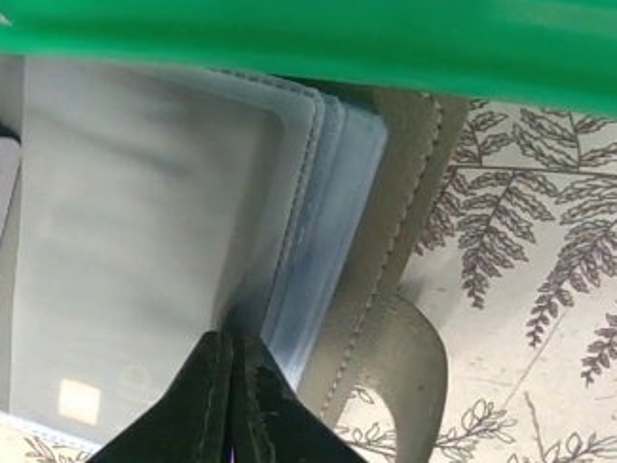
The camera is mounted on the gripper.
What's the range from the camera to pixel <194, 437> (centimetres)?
9cm
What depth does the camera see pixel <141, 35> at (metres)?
0.09m
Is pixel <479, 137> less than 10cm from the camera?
no
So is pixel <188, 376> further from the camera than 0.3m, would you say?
no
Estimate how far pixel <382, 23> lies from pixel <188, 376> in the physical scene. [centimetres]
6cm
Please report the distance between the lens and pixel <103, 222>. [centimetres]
14cm
